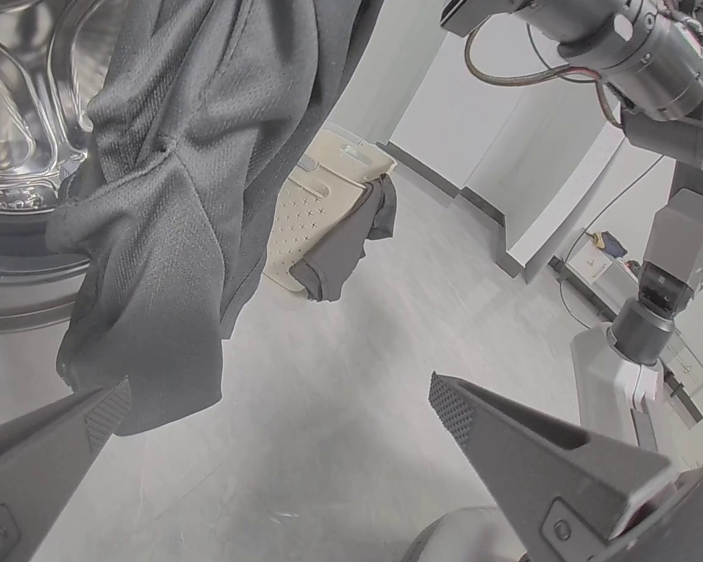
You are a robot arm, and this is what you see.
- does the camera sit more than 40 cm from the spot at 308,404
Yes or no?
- Yes
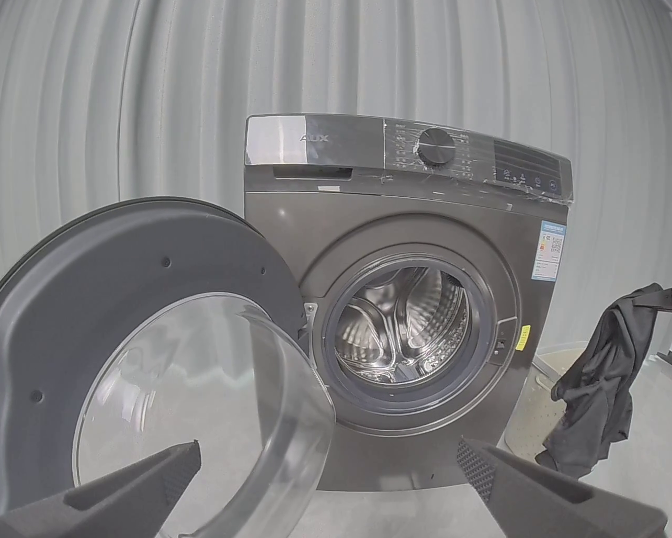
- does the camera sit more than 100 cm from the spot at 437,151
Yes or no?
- No
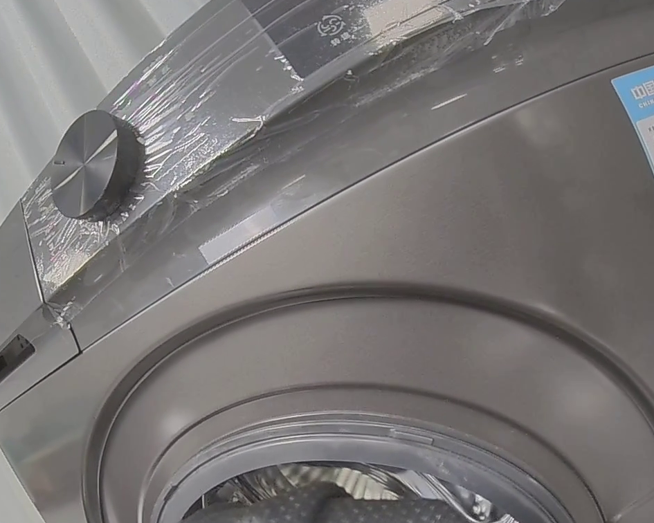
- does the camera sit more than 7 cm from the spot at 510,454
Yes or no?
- Yes
